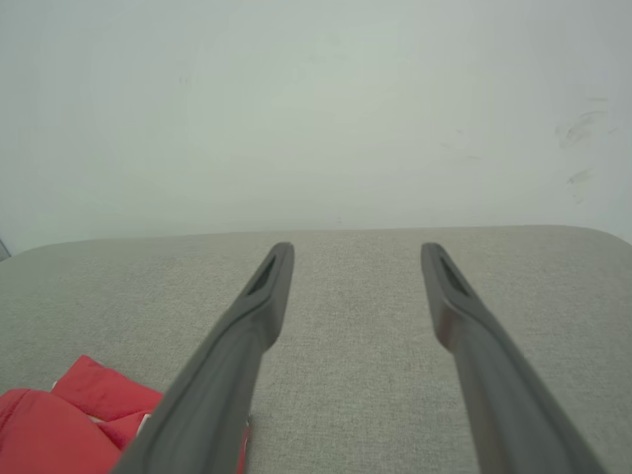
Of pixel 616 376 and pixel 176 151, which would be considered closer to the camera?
pixel 616 376

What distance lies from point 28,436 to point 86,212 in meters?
0.743

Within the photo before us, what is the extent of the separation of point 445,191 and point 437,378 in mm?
452

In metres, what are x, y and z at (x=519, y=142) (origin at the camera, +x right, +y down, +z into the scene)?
(0.374, -0.176, 0.551)

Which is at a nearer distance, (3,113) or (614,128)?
(614,128)

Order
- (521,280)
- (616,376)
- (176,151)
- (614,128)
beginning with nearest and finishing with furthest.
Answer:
(616,376), (521,280), (614,128), (176,151)

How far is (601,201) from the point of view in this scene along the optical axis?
0.560 meters

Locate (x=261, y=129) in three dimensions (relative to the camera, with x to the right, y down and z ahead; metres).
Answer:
(-0.108, -0.215, 0.657)

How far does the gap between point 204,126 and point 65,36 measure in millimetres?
318

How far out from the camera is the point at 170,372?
32.0 cm

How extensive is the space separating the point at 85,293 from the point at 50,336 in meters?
0.081

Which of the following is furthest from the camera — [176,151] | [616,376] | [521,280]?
[176,151]

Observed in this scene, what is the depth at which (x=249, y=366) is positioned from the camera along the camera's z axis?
0.246 feet

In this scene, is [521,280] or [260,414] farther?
[521,280]

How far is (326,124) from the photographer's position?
623 mm

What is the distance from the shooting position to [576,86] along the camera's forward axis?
1.601 ft

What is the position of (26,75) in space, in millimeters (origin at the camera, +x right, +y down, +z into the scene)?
(-617, -345, 723)

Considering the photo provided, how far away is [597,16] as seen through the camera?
438 millimetres

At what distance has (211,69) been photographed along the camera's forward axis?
62.6 centimetres

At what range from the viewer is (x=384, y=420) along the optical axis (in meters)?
0.243

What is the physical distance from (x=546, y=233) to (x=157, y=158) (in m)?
0.771

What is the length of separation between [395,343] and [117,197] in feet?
2.553

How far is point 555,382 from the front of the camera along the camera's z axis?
0.241m
